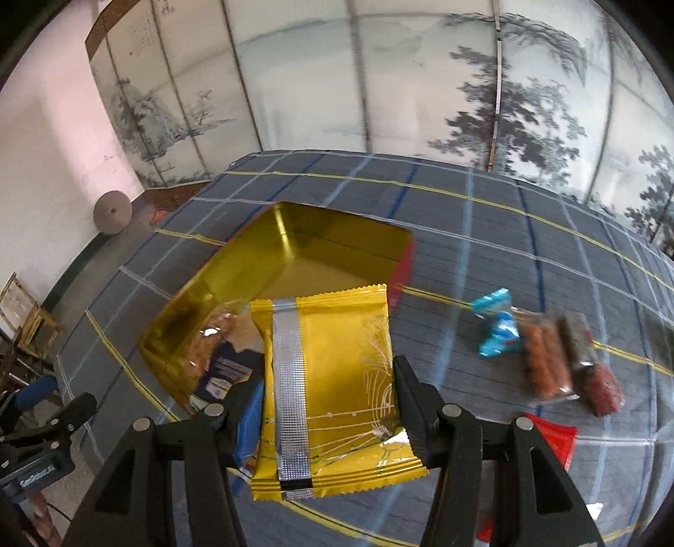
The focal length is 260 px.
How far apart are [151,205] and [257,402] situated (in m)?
2.993

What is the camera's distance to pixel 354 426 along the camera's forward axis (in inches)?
3.56

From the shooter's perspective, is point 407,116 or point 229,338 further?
point 407,116

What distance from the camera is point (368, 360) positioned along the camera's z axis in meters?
0.107

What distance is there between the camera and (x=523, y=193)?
35.2cm

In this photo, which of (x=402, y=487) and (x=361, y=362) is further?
(x=402, y=487)

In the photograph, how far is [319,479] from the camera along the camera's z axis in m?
0.077

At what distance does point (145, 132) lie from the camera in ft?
3.741

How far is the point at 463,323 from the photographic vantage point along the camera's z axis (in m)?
0.218

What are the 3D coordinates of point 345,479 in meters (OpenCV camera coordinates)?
(0.005, 0.070, 0.078)

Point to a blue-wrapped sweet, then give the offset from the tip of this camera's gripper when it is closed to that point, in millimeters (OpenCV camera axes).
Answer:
[497, 324], offset (138, -8, 56)

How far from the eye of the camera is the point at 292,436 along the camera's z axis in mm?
86

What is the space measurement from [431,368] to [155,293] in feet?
1.157

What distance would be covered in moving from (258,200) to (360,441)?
418 mm

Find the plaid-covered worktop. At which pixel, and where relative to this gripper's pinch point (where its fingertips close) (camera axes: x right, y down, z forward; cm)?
(484, 236), offset (19.7, -10.8, 16.0)

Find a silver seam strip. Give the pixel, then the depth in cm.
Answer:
[290,393], 9.5 cm

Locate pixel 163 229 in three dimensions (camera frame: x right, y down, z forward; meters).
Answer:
(-0.331, -0.121, 0.422)

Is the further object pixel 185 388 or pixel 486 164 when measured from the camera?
pixel 486 164

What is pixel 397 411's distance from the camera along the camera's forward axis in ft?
0.310

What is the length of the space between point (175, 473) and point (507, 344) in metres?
0.315
